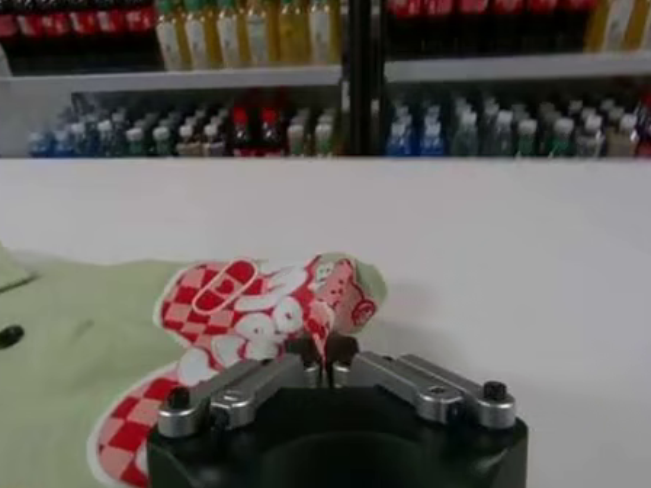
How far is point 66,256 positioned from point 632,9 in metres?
1.157

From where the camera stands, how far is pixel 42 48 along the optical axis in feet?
3.848

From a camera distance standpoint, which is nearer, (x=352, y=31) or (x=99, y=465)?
(x=99, y=465)

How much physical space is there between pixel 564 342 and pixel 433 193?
0.585ft

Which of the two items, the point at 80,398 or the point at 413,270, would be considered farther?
the point at 413,270

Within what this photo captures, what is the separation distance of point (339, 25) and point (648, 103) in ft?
2.419

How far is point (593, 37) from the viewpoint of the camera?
3.434ft

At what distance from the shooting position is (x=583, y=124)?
1131mm

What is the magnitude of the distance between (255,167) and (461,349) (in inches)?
11.17

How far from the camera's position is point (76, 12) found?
1113mm

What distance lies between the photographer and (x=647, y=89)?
3.900ft

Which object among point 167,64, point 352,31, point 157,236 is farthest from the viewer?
point 167,64

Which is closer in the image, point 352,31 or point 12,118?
point 352,31

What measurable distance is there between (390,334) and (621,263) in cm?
16.7

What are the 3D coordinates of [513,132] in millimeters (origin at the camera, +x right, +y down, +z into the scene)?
(445, -263, 1154)

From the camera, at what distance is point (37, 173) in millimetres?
485

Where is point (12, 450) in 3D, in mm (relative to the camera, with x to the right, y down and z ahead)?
(-145, 96, 217)

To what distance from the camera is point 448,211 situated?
38.3cm

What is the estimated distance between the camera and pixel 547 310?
286 mm

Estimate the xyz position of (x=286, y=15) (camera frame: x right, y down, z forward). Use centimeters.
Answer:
(-8.8, -51.8, 108.2)

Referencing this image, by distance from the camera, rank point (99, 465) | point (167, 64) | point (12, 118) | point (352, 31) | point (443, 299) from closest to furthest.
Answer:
point (99, 465)
point (443, 299)
point (352, 31)
point (167, 64)
point (12, 118)

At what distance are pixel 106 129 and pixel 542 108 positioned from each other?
3.731 feet

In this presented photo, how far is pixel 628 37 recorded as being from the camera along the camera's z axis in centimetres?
102.9
